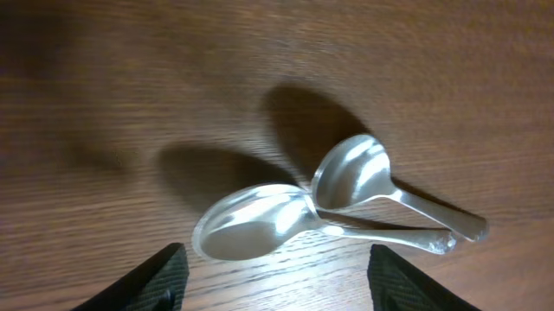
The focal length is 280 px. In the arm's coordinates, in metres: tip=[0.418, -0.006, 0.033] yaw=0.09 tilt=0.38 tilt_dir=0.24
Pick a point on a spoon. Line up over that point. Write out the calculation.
Spoon: at (351, 181)
Where the gripper would land: (249, 213)
Gap right in the picture ≈ 0.053 m
Gap up in the picture ≈ 0.004 m
Picture right, in the arm's axes = (cos(yaw), sin(yaw)) = (cos(0.09), sin(0.09)) = (0.996, 0.090)
Picture up, in the arm's axes = (-sin(yaw), cos(yaw)) = (-0.090, 0.996)
Move = gap right × picture right + gap up × picture up = 0.053 × (0.996, 0.090) + 0.004 × (-0.090, 0.996) = (0.052, 0.009) m
New position = tip + move = (0.418, -0.006) + (0.052, 0.009) = (0.470, 0.003) m
Distance to move = √(0.052² + 0.009²) = 0.053 m
Lined up already (within 0.02 m)? 0.053 ≥ 0.02, so no
